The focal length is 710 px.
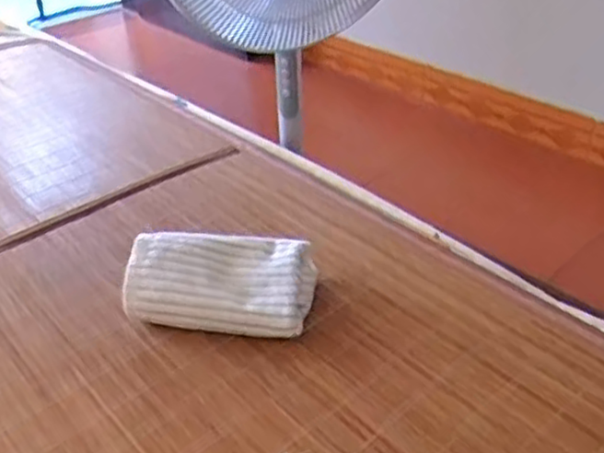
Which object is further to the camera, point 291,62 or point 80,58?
point 80,58

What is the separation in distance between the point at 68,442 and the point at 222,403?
0.14 m

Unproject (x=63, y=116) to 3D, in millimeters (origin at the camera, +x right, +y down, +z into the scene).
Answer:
(-406, -188, 1213)

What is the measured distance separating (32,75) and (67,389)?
846 mm

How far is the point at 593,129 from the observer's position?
5.911 ft

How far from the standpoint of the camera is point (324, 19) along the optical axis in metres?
1.00

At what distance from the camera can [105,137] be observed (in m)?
1.14

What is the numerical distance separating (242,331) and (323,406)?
127 mm

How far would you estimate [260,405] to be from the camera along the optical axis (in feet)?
2.21

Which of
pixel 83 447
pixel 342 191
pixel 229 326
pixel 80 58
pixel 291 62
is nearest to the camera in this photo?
pixel 83 447

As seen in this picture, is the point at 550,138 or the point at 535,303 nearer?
the point at 535,303

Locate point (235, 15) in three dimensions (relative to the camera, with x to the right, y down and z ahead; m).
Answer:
(-0.088, -0.277, 0.935)

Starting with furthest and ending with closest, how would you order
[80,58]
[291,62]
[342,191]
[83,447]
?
1. [80,58]
2. [291,62]
3. [342,191]
4. [83,447]

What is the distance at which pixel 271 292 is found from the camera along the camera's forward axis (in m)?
0.74

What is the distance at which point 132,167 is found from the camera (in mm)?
1052

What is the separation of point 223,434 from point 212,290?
0.16 meters

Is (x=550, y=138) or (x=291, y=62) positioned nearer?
(x=291, y=62)

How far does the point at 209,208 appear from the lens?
0.95 meters

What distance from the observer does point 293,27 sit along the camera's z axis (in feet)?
3.29

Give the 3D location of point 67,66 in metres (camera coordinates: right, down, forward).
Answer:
(-0.459, -0.313, 1.393)

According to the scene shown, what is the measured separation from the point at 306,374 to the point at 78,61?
964 millimetres

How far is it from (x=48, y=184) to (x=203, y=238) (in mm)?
355

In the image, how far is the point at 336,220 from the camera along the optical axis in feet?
2.99
